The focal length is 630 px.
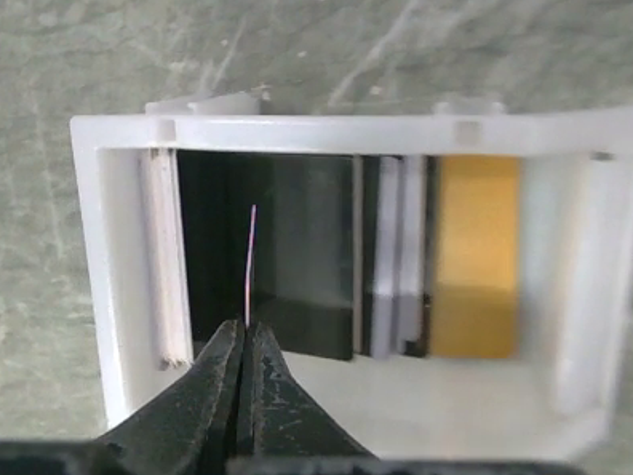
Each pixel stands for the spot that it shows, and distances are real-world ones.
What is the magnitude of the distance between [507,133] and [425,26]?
66 millimetres

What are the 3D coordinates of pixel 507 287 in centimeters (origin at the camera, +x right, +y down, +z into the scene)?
(7.4, 1.9, 24.8)

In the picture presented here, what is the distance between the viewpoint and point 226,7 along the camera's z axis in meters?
0.257

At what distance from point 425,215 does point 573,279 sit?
0.057m

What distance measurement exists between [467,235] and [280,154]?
0.080 metres

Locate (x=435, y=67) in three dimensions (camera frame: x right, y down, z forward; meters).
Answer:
(0.045, -0.065, 0.245)

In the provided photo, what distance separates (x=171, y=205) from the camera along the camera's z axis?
0.216 m

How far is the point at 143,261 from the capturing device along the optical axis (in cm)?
21.9

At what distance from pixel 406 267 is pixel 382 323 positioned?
0.026m

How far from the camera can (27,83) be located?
289 millimetres

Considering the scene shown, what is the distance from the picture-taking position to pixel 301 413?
0.090 m

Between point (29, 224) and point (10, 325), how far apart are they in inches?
2.51

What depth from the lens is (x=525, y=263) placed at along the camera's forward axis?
248 millimetres

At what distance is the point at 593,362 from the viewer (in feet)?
0.759

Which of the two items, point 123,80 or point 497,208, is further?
point 123,80

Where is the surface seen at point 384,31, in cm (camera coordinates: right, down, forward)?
(2.6, -7.9, 24.5)

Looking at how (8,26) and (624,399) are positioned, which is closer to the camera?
(624,399)

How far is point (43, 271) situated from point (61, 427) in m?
0.096

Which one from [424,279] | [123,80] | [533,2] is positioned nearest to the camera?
[533,2]

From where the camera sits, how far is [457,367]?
0.259m

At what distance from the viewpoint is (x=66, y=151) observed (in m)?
0.294

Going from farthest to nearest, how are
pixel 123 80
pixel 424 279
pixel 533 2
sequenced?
pixel 123 80, pixel 424 279, pixel 533 2

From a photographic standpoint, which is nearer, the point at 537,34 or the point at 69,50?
the point at 537,34
